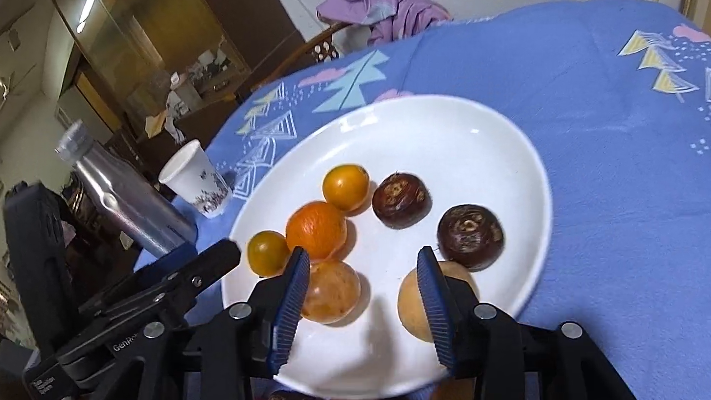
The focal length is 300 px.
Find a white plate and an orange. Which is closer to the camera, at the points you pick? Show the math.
White plate: at (464, 150), depth ≈ 23.2 cm
Orange: at (317, 225), depth ≈ 20.4 cm
Compare the depths: 20.4 < 23.2
Closer: orange
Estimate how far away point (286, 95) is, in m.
0.507
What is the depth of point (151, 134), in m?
1.309
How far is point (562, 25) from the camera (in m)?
0.307
